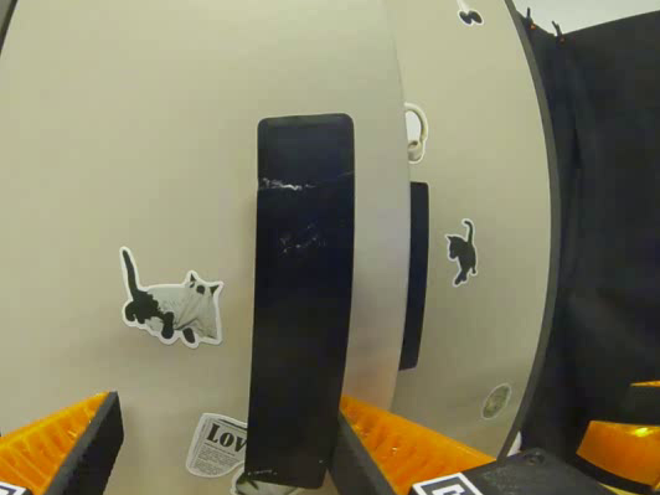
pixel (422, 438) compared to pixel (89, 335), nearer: Pixel (422, 438)
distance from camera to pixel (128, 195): 145 mm
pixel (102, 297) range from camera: 147 mm
